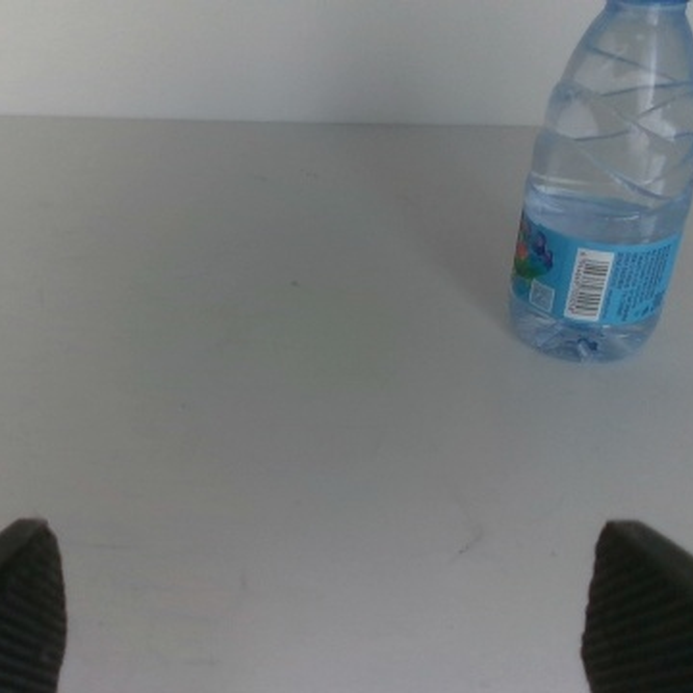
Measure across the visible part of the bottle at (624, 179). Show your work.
Physical size ≈ 6.0 cm
Edge pixels: (534, 163), (691, 191)
Size in the image = √((691 - 534)² + (191 - 163)²) = 159 px
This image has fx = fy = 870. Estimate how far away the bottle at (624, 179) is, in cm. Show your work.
Distance = focal length × physical size / size in the image = 870 × 6.0 / 159 = 32.8 cm
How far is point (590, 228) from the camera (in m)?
0.34
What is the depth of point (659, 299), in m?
0.37
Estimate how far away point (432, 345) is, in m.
0.41
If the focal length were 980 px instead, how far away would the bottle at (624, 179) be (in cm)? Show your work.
Distance = focal length × physical size / size in the image = 980 × 6.0 / 159 = 37.0 cm
